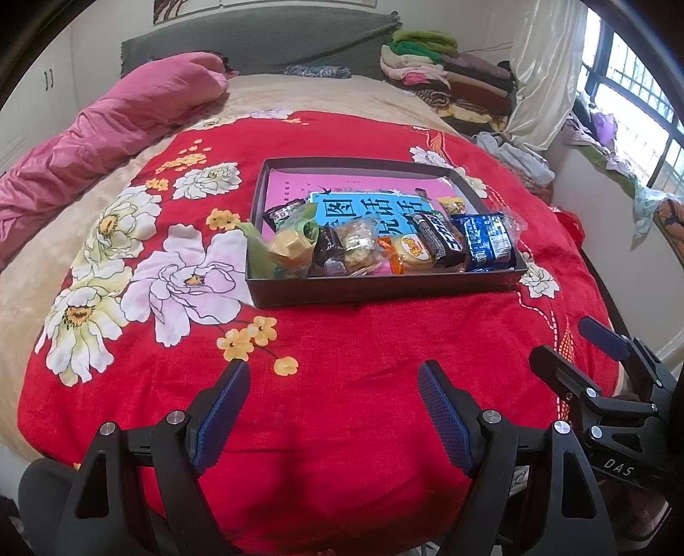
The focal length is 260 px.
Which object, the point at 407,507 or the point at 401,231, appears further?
the point at 401,231

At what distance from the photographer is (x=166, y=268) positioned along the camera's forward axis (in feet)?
0.78

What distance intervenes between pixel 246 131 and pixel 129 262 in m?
0.38

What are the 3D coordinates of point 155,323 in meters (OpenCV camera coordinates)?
(-0.163, 0.027, 0.195)

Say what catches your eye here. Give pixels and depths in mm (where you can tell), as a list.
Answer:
- dark shallow box (384, 293): 235 mm
- pink quilt (106, 128)
- dark chocolate bar (440, 238): 238 mm
- orange cake pack (408, 252): 247 mm
- clear cookie pack (358, 246)
- green-yellow packet (286, 248): 188 mm

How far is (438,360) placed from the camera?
21.3 cm

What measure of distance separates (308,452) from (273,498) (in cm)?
4.4

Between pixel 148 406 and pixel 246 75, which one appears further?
pixel 246 75

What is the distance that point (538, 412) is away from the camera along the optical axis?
183 mm

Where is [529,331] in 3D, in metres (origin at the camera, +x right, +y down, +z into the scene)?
(0.214, 0.042, 0.236)

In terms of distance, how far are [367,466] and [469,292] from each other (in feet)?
0.65

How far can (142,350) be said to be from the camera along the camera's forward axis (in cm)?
18.4

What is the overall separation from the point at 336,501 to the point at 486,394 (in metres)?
0.15

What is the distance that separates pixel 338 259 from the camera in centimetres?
22.3

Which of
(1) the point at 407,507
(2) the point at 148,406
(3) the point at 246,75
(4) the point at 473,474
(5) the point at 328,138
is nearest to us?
(4) the point at 473,474

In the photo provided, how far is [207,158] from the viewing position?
376 millimetres

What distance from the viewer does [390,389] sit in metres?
0.19

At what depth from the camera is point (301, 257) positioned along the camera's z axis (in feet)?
0.64
